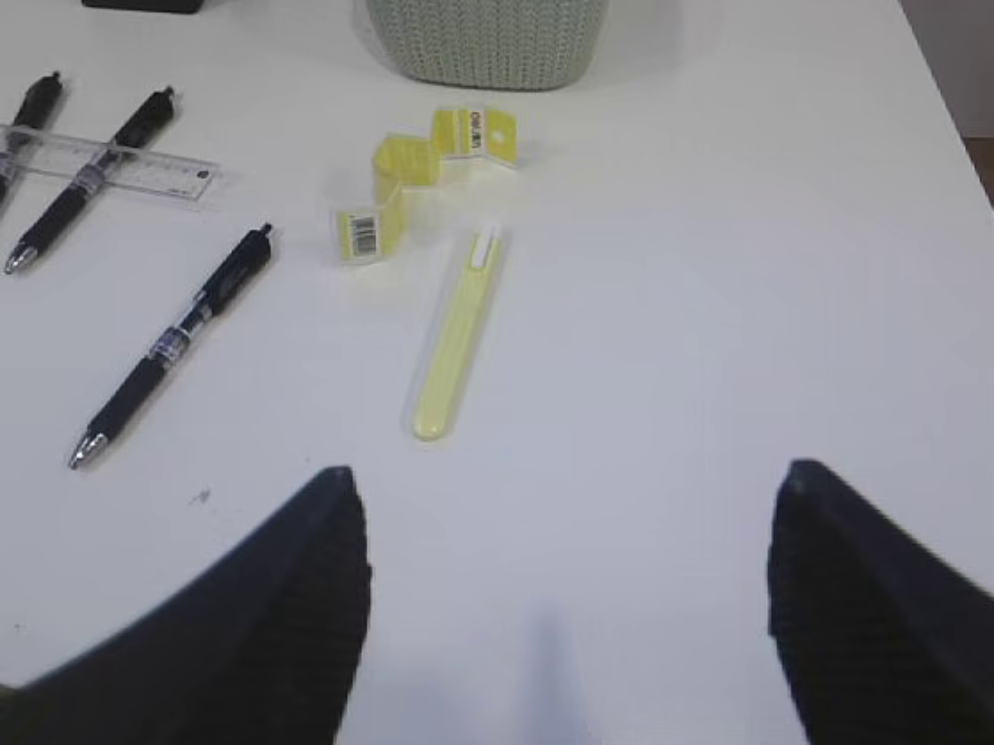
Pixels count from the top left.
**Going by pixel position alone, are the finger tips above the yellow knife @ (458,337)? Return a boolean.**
False

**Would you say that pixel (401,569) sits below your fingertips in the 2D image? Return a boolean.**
True

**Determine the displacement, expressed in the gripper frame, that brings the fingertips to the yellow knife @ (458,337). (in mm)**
Left by 45 millimeters, down by 110 millimeters and forward by 267 millimeters

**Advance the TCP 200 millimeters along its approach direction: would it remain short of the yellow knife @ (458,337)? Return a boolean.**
True

